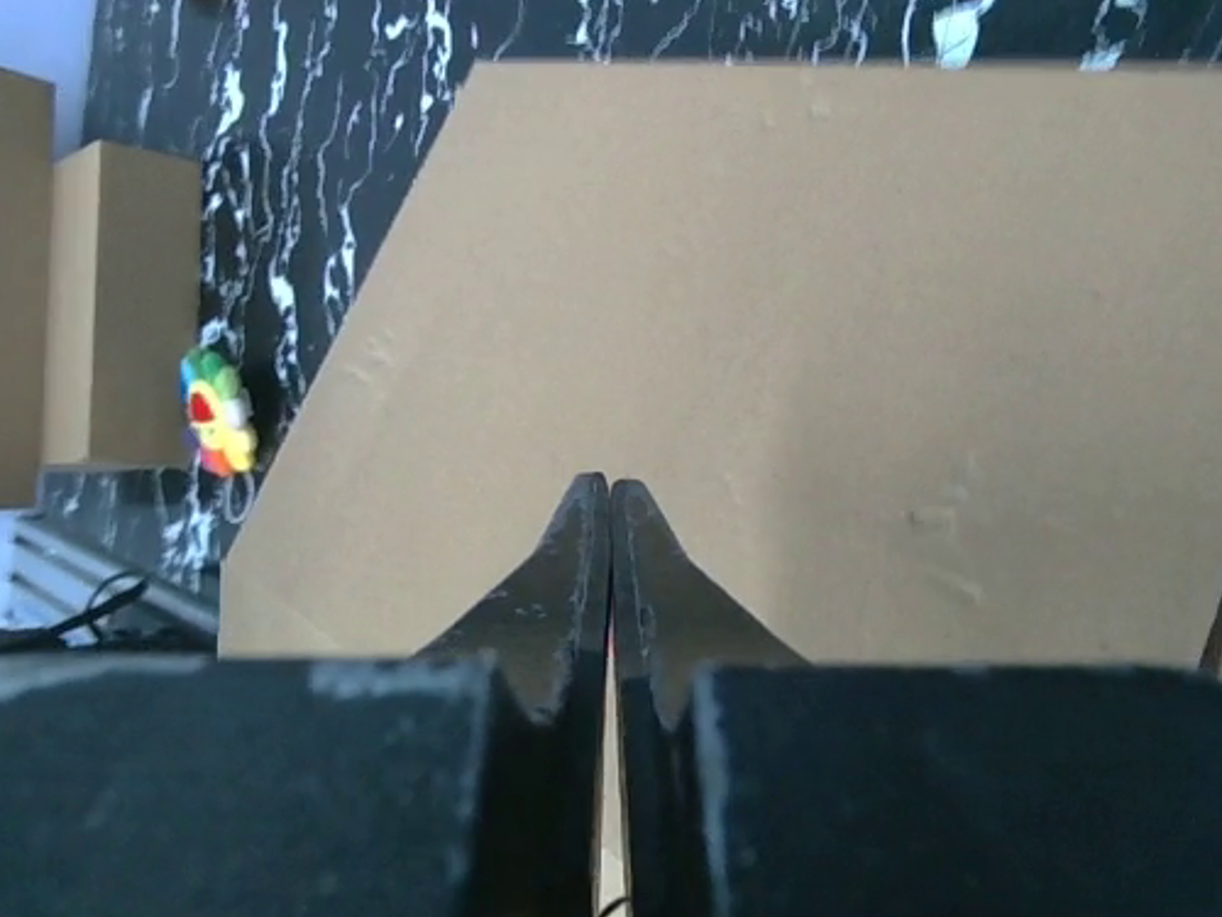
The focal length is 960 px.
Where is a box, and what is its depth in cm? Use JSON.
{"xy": [125, 204], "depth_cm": 54.1}
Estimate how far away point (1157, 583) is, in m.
0.17
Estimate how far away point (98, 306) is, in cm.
52.7
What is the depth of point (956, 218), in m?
0.21
